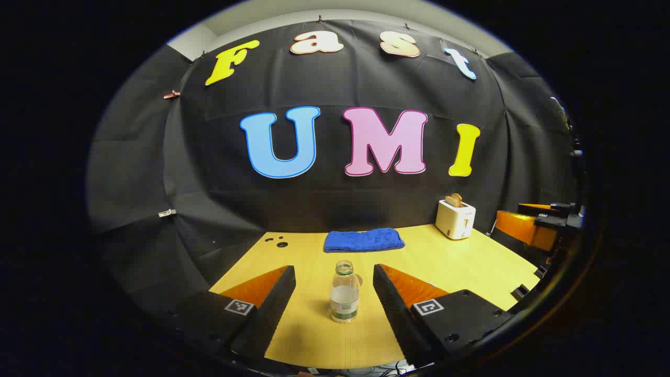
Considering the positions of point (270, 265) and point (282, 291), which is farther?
point (270, 265)

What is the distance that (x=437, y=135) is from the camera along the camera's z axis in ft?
1.881

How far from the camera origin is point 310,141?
580 mm

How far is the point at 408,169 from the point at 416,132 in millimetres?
174

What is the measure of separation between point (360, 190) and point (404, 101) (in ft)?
1.504

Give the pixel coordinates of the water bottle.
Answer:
(344, 292)

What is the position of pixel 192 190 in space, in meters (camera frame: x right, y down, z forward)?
(-0.674, -0.002, 0.582)

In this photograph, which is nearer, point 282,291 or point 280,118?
point 282,291

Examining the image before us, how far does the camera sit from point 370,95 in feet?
1.753

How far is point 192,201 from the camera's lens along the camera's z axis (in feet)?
1.897

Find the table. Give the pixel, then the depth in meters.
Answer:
[460, 267], 0.393 meters

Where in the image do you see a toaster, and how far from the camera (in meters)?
(455,219), 0.557 meters

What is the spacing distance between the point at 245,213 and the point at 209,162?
12.76 inches

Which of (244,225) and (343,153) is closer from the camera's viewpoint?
(343,153)

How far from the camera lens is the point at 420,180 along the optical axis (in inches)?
25.43

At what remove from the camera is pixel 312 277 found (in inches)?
18.24

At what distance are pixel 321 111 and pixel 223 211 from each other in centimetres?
67.6

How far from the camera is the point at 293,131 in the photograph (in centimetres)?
57.5

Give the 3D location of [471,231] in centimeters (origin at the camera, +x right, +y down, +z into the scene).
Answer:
(68.4, 22.9, 60.3)

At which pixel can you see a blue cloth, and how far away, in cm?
(364, 240), 64.5 cm

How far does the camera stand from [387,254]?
563 millimetres
